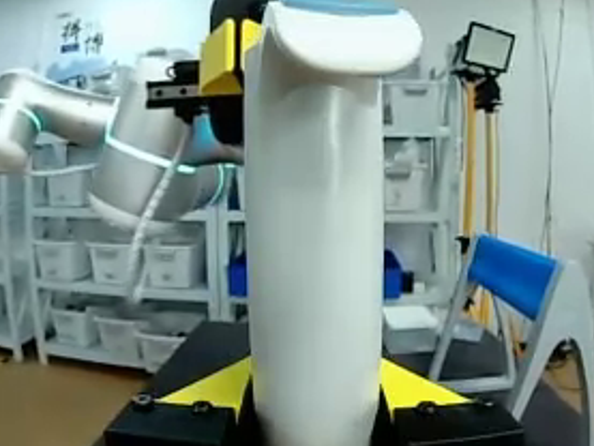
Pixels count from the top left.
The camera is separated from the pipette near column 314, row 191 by 8.3 cm.
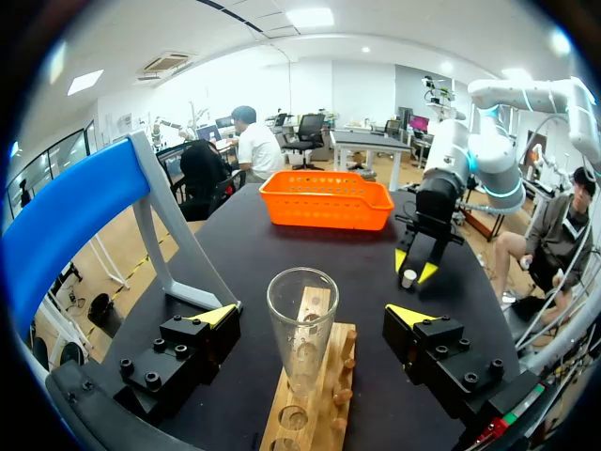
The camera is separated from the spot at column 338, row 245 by 40.3 cm.
